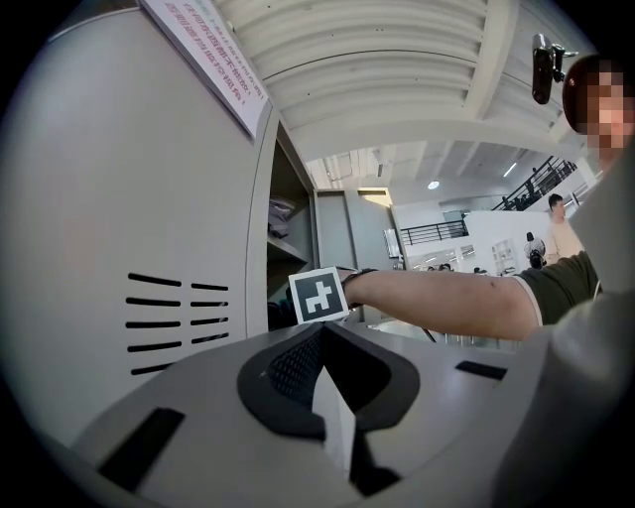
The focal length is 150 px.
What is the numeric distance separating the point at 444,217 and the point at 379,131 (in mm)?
6691

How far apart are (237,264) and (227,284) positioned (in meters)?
0.020

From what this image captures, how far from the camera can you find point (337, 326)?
0.315 feet

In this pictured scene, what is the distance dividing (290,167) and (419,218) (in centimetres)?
704.0

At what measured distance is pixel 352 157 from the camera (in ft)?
13.312

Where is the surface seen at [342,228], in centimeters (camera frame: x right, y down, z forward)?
(7.5, -7.1, 44.8)

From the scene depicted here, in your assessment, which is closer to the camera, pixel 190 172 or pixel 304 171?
pixel 190 172

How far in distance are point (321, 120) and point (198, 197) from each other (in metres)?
1.551

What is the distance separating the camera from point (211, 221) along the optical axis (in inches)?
3.71

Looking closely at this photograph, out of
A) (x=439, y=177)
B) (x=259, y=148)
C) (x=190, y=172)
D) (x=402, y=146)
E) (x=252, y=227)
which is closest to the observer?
(x=190, y=172)

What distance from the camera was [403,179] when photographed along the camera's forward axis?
4.801 m

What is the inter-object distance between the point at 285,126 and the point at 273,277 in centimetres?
42.6

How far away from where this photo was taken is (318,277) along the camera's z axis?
190 millimetres

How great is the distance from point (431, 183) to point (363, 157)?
321.8 cm

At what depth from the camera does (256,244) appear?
0.144 meters

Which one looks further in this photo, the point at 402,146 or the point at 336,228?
the point at 402,146

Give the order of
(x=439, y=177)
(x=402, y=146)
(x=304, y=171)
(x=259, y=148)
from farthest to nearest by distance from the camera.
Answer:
1. (x=439, y=177)
2. (x=402, y=146)
3. (x=304, y=171)
4. (x=259, y=148)

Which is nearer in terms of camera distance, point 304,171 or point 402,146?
point 304,171

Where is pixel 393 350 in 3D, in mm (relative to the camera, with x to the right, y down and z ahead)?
(39, 51, 64)

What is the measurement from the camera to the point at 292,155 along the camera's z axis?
339 mm

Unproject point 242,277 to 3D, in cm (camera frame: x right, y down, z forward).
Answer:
(-6.4, 2.2, 11.9)

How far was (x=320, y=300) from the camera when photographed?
17.9cm

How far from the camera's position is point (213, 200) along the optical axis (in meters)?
0.097
